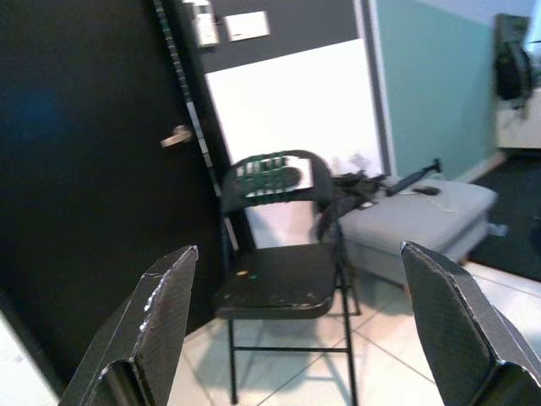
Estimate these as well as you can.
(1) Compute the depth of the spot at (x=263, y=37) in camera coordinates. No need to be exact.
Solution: 124 centimeters.
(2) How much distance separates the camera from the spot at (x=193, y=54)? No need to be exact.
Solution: 112 centimeters.
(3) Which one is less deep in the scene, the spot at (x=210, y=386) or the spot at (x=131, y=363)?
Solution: The spot at (x=131, y=363).
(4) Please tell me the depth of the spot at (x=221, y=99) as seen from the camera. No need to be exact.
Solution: 120 centimeters.
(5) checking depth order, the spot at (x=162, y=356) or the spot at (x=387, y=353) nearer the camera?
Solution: The spot at (x=162, y=356).
